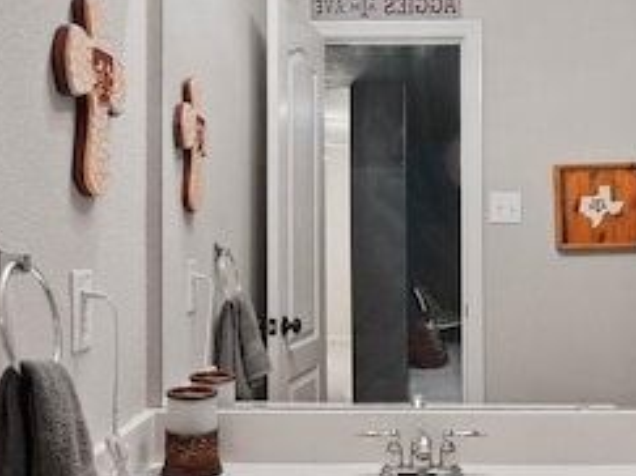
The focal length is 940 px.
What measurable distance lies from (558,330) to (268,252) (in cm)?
59

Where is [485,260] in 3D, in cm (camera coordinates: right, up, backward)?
(33, -4, -182)

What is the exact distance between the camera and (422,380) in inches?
71.9

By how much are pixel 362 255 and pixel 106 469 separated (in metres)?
0.63

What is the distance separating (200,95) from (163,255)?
1.06 feet

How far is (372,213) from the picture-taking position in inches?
72.0

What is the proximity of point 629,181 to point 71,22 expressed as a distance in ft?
3.47

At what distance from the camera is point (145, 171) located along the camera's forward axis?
5.96 feet

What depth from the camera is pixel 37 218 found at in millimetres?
1272

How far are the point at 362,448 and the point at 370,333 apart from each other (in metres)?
0.22

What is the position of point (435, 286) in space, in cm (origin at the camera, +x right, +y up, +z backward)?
(23, -10, -182)

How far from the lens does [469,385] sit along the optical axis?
1.82 metres

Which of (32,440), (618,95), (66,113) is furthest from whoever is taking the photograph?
(618,95)

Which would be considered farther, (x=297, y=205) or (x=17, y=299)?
(x=297, y=205)

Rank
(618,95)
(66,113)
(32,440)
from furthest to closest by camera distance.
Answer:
(618,95) → (66,113) → (32,440)

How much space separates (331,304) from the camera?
1.84 meters

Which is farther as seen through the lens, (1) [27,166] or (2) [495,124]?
(2) [495,124]

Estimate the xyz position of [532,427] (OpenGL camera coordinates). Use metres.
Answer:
(0.42, -0.37, -1.78)

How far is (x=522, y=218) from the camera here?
1.81m

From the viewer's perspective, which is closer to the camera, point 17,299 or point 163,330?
point 17,299

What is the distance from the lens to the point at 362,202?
183 cm

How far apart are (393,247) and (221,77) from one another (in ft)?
1.57

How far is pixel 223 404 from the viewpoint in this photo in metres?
1.86
